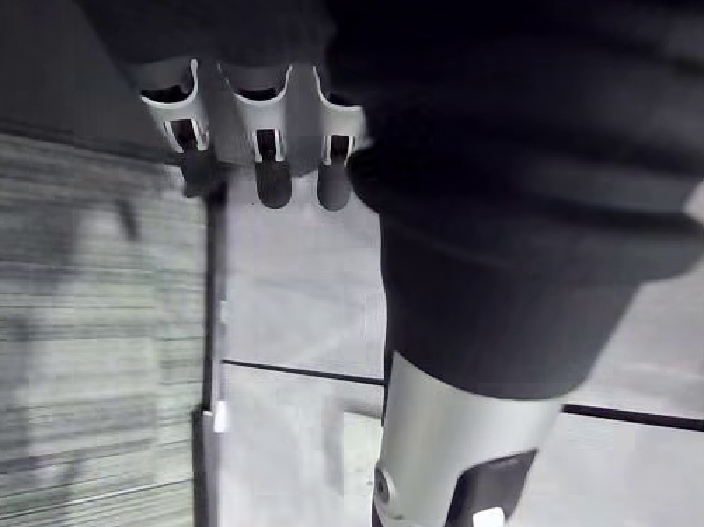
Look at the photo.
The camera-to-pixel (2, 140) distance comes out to 52 centimeters.
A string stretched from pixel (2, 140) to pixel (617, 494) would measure 70 centimeters.
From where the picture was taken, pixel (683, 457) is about 22 centimeters away.
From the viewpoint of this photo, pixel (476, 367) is 7 centimeters away.
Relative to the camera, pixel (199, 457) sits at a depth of 61 centimeters.
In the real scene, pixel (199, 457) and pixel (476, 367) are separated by 64 centimeters, point to point.
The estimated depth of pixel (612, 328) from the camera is 7 centimeters.
